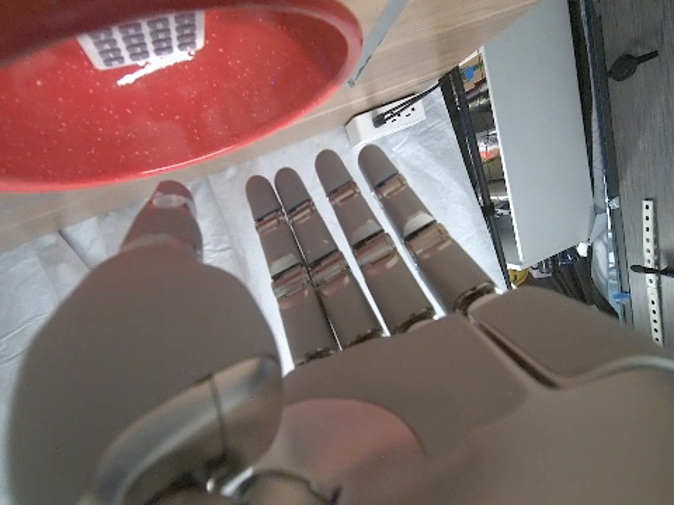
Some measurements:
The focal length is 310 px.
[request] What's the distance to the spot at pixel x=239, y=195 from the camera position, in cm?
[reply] 64.0
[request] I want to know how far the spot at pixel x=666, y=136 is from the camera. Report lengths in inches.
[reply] 59.0
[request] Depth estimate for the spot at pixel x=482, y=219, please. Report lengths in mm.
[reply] 791
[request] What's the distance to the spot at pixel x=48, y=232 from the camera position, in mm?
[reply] 548
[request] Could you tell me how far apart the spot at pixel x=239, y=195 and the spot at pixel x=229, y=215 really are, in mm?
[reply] 44
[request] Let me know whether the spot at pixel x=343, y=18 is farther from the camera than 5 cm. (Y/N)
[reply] Y
